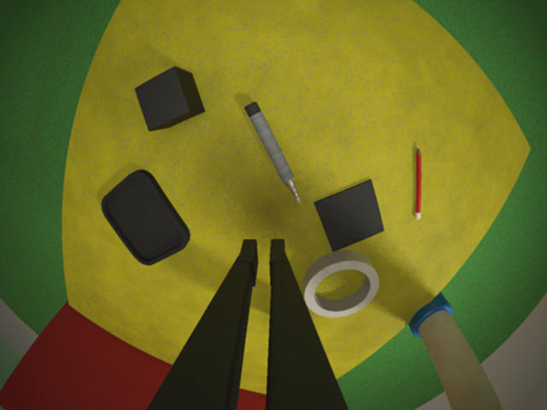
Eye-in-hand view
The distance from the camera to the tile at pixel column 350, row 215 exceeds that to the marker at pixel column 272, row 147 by 37 mm.
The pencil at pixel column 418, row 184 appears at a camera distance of 244 mm.
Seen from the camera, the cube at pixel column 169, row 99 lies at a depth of 179 mm.
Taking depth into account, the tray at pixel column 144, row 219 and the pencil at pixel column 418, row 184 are 342 mm apart.
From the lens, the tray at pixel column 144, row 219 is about 271 mm away.
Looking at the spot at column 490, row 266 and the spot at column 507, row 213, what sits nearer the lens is the spot at column 507, row 213.
